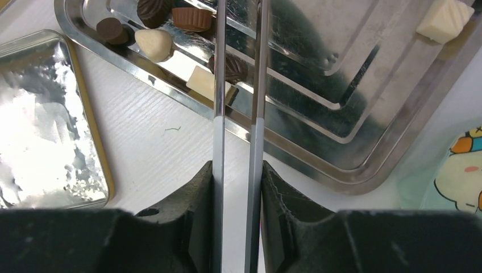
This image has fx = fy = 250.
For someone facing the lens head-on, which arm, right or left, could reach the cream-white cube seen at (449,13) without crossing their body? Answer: left
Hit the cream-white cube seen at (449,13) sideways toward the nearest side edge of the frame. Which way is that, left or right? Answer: right
